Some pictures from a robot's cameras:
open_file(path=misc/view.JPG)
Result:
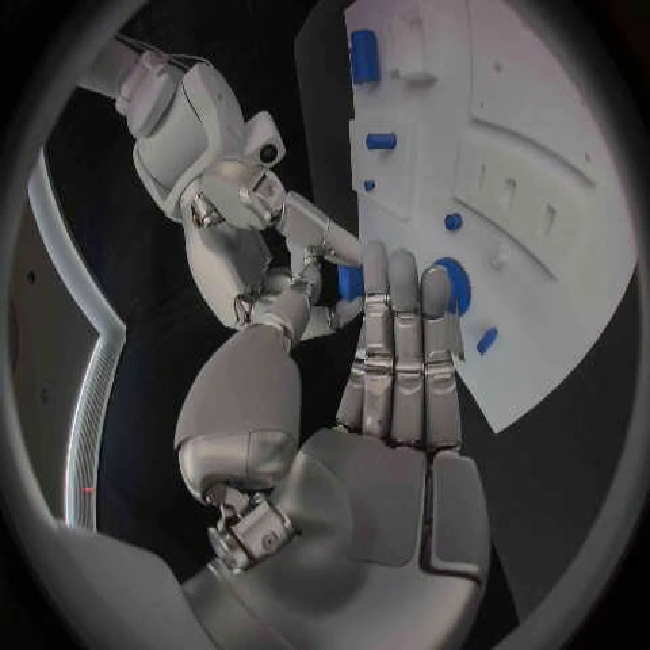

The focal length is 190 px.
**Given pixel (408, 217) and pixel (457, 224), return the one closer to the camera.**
pixel (457, 224)

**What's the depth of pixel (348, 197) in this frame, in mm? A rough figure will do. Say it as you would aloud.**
three hundred eighty-eight millimetres

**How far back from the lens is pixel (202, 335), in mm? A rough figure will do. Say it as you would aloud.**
eight hundred ninety-six millimetres

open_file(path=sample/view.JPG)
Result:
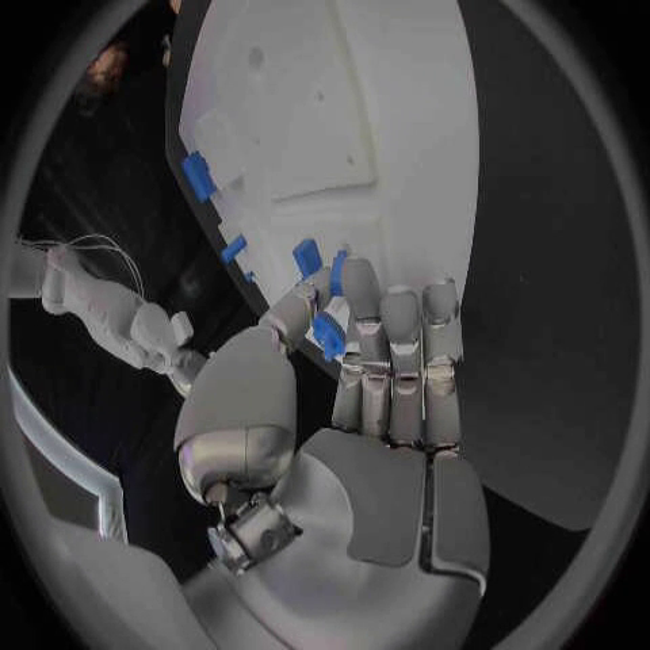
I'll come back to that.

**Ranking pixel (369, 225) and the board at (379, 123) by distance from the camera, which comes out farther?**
pixel (369, 225)

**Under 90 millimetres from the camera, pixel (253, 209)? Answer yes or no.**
no

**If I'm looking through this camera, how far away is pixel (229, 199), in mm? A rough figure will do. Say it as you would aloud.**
two hundred eighteen millimetres

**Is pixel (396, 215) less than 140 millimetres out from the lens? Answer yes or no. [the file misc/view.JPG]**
no

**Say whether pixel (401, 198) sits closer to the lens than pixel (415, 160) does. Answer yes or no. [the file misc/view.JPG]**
no

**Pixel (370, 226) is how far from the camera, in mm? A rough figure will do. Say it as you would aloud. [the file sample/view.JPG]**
one hundred two millimetres

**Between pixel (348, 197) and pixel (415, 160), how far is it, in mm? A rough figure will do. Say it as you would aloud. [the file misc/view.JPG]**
two hundred thirty-nine millimetres

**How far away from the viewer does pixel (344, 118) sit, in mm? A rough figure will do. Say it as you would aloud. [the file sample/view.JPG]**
sixty-nine millimetres

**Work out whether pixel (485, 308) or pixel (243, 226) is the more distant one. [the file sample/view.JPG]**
pixel (243, 226)

